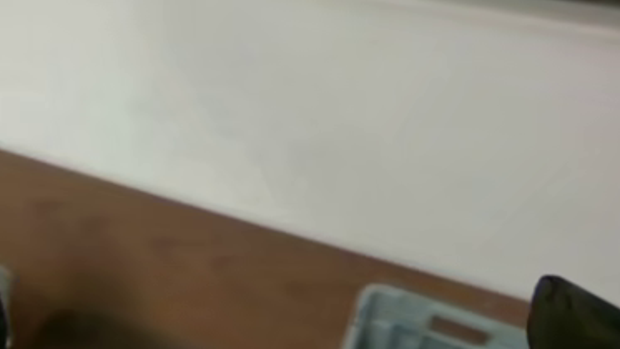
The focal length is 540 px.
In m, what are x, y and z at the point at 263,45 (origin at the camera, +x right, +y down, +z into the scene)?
(-0.060, -0.165, 0.677)

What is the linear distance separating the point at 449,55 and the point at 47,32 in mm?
571

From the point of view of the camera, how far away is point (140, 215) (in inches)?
31.27

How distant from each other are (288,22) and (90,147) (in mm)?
403

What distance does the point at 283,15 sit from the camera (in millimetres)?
651

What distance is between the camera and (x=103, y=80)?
0.77 m

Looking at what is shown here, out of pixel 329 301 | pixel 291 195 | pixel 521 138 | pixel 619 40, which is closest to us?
pixel 619 40

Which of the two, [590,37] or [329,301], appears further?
[329,301]

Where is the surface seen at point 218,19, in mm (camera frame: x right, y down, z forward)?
(-118, -201, 676)

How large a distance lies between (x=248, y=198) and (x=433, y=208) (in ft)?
0.85

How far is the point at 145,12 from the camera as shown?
69.8 cm

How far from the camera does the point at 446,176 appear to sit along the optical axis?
0.70 m

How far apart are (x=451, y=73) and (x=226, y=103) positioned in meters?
0.29

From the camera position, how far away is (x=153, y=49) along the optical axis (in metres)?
0.72

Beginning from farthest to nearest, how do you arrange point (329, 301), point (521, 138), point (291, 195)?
point (291, 195), point (329, 301), point (521, 138)

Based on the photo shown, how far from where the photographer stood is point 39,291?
2.103 feet

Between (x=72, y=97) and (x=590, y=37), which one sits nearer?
(x=590, y=37)

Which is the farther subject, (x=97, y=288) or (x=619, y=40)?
(x=97, y=288)

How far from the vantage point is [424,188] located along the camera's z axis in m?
0.71

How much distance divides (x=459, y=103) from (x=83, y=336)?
1.659 feet

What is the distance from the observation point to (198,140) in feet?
2.54

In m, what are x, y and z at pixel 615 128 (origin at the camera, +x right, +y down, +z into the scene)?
(0.330, -0.051, 0.618)

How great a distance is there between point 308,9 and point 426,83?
0.17 m
